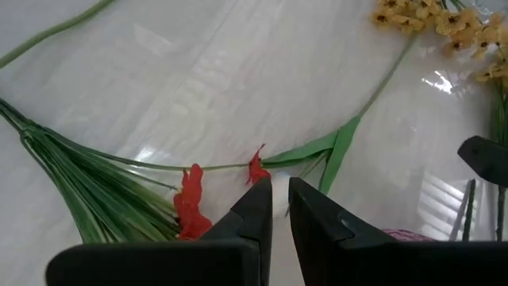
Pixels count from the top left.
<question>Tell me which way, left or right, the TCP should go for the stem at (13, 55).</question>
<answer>Left.</answer>
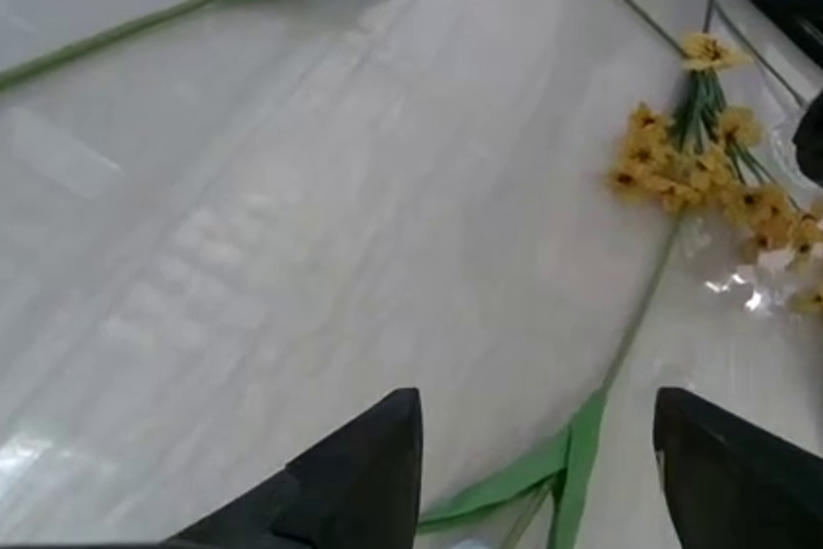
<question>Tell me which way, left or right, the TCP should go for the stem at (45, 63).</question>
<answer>Left.</answer>
